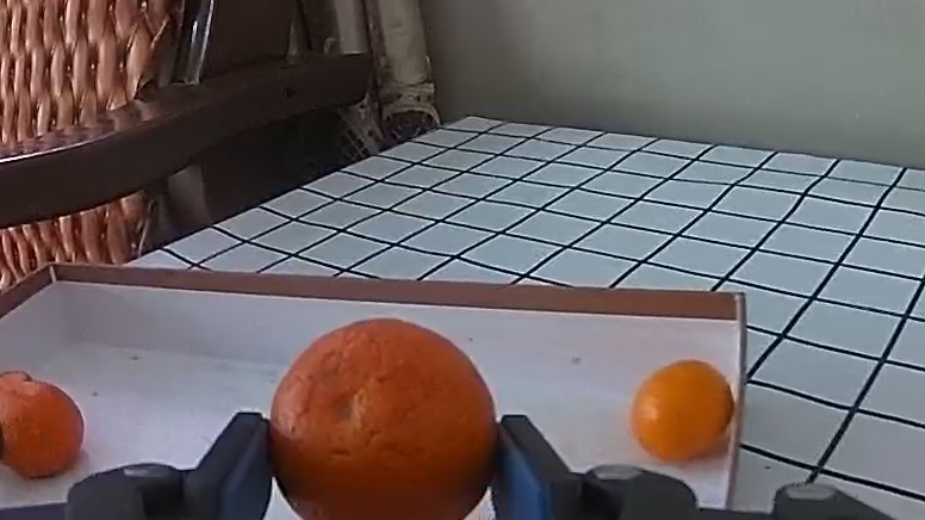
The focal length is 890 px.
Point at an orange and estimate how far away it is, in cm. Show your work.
Position in the image: (384, 449)
Edge pixels: (269, 434), (497, 434)
Apparent span = 497 - 269 = 228 px
Physical span ≈ 3.5 cm
Depth = focal length × physical span / apparent span = 890 × 3.5 / 228 = 13.7 cm
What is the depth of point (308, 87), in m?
0.719
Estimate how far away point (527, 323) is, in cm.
33.6
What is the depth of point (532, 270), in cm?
45.8
